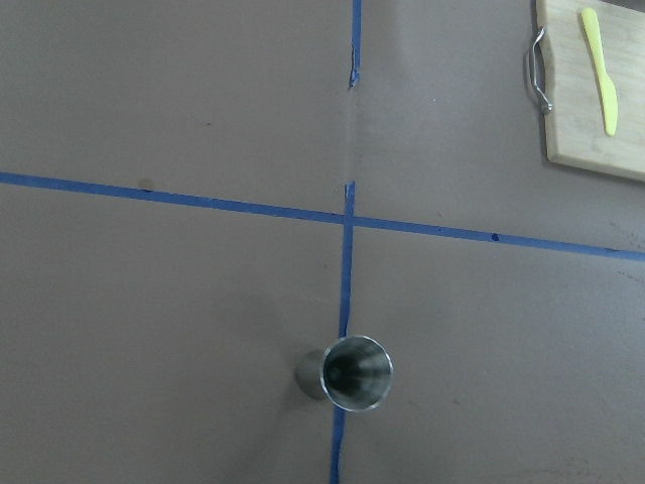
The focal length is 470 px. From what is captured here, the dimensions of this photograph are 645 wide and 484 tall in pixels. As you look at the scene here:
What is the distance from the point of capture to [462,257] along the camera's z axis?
0.476m

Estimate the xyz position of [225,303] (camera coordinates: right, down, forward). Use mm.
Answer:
(-86, 51, 413)

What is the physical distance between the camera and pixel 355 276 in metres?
0.446

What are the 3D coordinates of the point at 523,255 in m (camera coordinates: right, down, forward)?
(0.211, 0.012, 0.492)

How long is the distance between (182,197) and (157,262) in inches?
2.55

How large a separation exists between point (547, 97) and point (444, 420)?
0.385 meters

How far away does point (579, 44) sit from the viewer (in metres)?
0.568

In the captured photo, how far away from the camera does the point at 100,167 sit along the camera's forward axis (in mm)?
421

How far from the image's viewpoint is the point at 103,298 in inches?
15.43

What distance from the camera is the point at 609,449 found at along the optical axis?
45.4cm

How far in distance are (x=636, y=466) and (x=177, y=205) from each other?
50.8 centimetres

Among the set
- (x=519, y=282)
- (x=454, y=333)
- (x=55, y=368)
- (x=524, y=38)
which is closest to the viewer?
(x=55, y=368)

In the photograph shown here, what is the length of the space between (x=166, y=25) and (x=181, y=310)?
29.0 cm

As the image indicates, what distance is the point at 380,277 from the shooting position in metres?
0.451

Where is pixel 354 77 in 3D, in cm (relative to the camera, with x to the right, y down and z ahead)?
(3.4, -18.0, 50.5)

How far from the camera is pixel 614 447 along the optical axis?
0.455 metres

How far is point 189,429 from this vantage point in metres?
0.379

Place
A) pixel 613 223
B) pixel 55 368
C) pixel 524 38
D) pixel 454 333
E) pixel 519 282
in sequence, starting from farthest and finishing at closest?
pixel 524 38
pixel 613 223
pixel 519 282
pixel 454 333
pixel 55 368

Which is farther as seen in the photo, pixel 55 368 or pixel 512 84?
pixel 512 84

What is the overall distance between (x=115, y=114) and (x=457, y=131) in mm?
351

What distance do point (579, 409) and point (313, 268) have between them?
0.296 m

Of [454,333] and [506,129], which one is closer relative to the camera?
[454,333]
